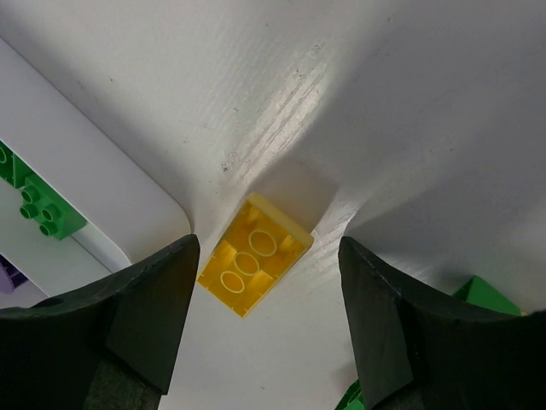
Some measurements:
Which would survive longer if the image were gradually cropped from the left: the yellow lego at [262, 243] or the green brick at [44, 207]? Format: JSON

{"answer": "the yellow lego"}

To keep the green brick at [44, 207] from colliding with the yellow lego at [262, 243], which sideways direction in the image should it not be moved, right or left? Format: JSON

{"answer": "right"}

